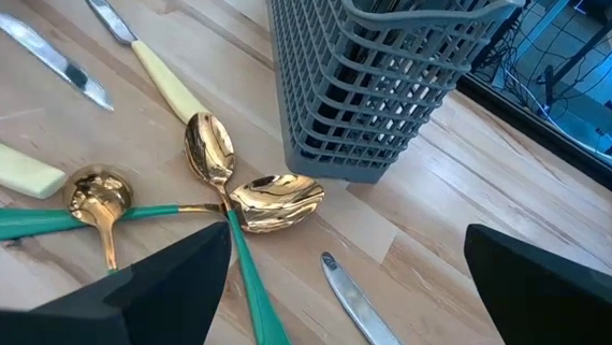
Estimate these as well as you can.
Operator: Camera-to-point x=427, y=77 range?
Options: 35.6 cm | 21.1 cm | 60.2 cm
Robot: 21.1 cm
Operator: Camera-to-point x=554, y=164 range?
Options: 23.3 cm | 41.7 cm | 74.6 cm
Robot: 41.7 cm
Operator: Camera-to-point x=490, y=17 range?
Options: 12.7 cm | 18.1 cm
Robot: 18.1 cm
